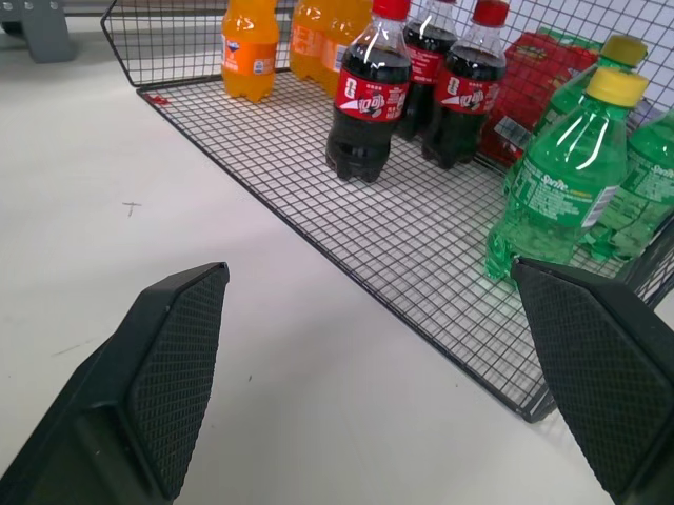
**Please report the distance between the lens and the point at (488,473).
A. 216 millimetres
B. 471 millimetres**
A. 216 millimetres

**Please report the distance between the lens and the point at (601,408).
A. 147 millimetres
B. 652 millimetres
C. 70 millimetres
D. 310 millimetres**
C. 70 millimetres

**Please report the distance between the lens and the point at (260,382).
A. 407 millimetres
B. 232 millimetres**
B. 232 millimetres

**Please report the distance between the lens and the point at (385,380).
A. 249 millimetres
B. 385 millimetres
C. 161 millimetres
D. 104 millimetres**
A. 249 millimetres

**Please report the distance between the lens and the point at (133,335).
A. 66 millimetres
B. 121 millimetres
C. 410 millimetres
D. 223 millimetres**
A. 66 millimetres

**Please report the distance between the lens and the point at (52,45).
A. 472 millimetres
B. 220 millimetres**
A. 472 millimetres

